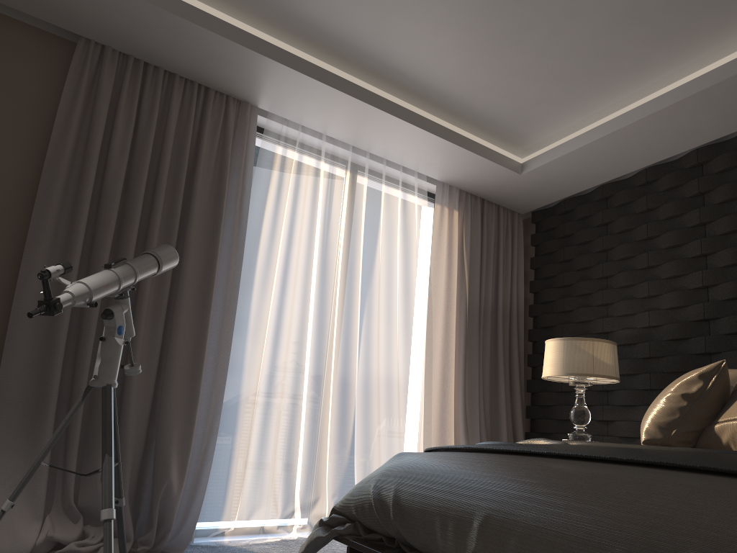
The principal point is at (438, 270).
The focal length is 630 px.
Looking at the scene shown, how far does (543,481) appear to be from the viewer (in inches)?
64.9

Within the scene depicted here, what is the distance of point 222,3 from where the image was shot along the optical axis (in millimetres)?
3214

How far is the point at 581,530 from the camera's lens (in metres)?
1.42

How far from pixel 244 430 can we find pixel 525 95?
257 centimetres

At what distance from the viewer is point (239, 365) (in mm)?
3599

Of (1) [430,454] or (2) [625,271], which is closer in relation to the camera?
(1) [430,454]

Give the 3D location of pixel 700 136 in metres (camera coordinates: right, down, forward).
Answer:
(1.61, -0.82, 3.87)

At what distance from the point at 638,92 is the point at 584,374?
1.70 m

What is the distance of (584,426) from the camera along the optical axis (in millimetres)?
3751

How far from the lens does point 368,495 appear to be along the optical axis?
2254 millimetres

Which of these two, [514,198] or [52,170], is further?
[514,198]

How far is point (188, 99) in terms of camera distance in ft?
11.8

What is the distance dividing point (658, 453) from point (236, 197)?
9.03 feet

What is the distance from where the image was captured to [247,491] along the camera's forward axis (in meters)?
3.58

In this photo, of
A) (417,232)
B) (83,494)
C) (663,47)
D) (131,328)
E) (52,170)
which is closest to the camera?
(131,328)

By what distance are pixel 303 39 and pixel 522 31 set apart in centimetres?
119

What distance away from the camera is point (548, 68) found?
3591 mm

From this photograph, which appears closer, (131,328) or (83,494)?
(131,328)

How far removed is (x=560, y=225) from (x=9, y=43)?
12.1 feet

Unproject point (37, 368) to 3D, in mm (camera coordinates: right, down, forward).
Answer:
(-1831, 448, 2895)

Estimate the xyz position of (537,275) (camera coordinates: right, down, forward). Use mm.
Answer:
(808, 42, 5160)

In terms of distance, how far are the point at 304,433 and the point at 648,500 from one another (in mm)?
2844

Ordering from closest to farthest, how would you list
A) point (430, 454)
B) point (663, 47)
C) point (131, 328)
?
point (430, 454) < point (131, 328) < point (663, 47)
